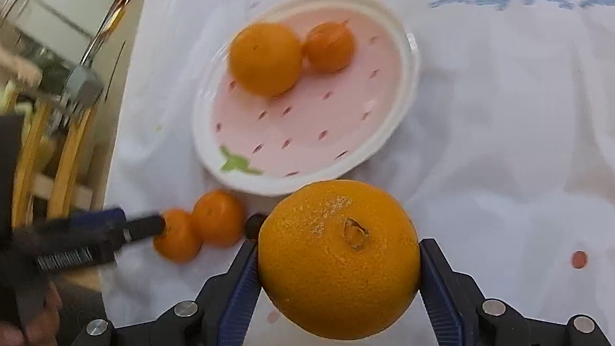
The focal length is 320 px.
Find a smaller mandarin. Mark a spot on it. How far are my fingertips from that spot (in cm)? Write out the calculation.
Where the fingertips would meet: at (342, 252), depth ≈ 12.9 cm
Smaller mandarin: at (329, 47), depth ≈ 24.1 cm
Forward = object depth − fingertip depth = 24.1 − 12.9 = 11.2 cm
Right of the fingertips ≈ -0.9 cm
Down from the fingertips ≈ -12.7 cm
Distance = √(forward² + right² + down²) = √(11.2² + (-0.9)² + (-12.7)²) = 17.0 cm
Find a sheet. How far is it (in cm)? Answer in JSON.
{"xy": [536, 130], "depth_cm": 18.3}
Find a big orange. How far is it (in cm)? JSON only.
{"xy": [265, 57], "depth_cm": 23.3}
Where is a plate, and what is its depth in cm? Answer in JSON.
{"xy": [395, 109], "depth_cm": 21.5}
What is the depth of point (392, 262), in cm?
10.0
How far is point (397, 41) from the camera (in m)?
0.237
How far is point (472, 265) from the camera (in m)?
0.170
